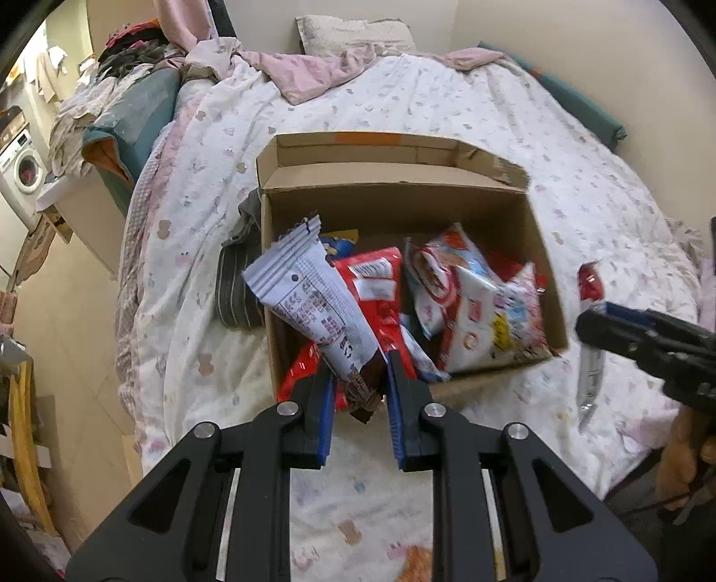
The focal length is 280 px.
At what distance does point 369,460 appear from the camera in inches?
9.07

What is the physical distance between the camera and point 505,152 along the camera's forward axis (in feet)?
1.675

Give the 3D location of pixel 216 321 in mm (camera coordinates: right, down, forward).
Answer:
(-169, 40, 292)

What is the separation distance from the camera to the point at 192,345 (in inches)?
10.66

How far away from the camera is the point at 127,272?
309 mm

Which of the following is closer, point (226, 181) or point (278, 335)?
point (278, 335)

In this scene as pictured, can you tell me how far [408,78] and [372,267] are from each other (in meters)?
0.769

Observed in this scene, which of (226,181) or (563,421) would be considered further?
(226,181)

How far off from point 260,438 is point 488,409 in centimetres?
28.1

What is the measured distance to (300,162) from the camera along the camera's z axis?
362mm

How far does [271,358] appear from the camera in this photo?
0.590ft

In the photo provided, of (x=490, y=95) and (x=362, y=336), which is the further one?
(x=490, y=95)

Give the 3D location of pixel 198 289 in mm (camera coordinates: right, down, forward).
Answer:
(-202, 2, 305)

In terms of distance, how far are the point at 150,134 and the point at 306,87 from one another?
43.8 cm

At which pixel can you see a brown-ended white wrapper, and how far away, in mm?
(313, 305), 79 mm

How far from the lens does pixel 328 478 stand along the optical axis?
8.50 inches

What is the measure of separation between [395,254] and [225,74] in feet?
2.257

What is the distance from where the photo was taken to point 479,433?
0.068 metres
